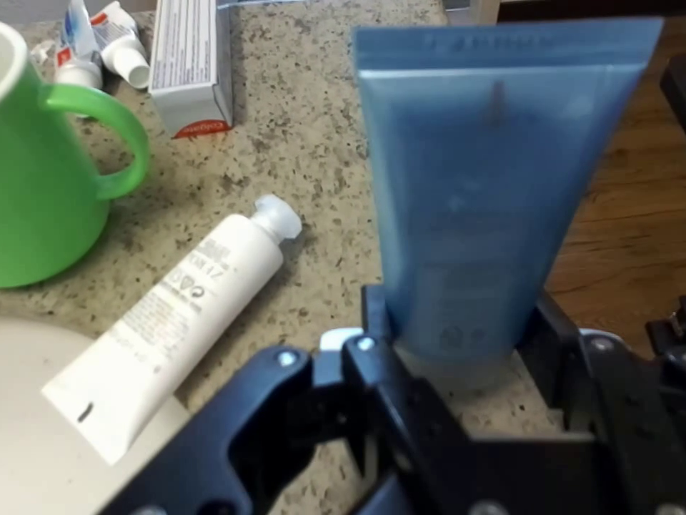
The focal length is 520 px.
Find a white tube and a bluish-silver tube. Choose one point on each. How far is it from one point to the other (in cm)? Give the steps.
White tube: pixel (111, 388), depth ≈ 18.4 cm
Bluish-silver tube: pixel (495, 101), depth ≈ 9.1 cm
Difference in the image plane ≈ 13.2 cm
Depth difference = 18.4 − 9.1 = 9.3 cm
Total distance = √(difference in the image plane² + depth difference²) = √(13.2² + 9.3²) = 16.1 cm
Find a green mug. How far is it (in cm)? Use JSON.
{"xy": [3, 192], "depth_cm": 18.7}
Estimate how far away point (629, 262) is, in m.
1.284
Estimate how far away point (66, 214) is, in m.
0.214
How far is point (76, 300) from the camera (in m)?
0.226
